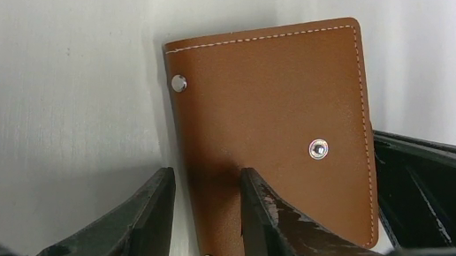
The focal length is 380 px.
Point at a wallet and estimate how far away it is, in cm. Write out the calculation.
Location: (268, 84)
Edge pixels: (185, 171), (372, 143)
Span in the image = sqrt((372 - 185)^2 + (171 - 143)^2) = 189 px
Real span: about 8.3 cm
Depth = focal length * real span / span in the image = 380 * 8.3 / 189 = 16.7 cm
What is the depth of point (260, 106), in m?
0.15
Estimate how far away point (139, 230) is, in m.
0.09
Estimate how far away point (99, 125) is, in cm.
13.8
